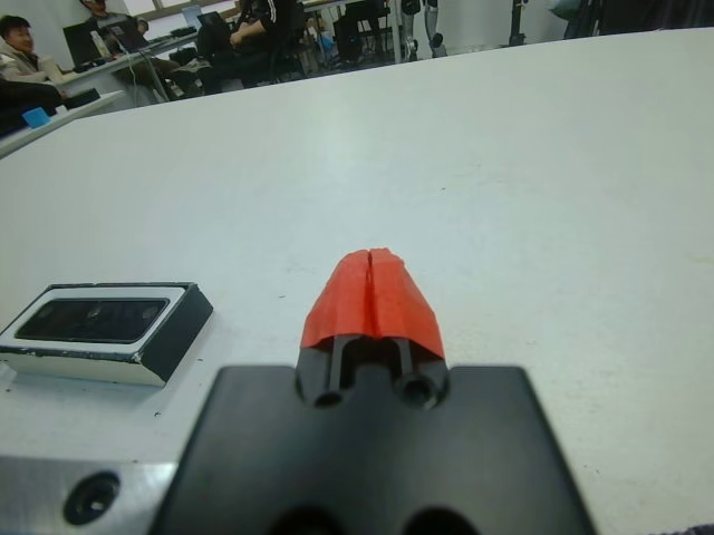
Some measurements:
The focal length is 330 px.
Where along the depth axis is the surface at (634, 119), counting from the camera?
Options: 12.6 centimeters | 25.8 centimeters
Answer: 25.8 centimeters
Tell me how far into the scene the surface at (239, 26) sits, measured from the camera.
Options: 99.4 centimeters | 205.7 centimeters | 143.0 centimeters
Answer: 205.7 centimeters
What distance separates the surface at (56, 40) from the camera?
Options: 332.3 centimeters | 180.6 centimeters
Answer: 180.6 centimeters
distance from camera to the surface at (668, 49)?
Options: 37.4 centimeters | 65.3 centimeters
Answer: 37.4 centimeters
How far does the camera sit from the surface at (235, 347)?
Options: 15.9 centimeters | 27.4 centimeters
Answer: 15.9 centimeters
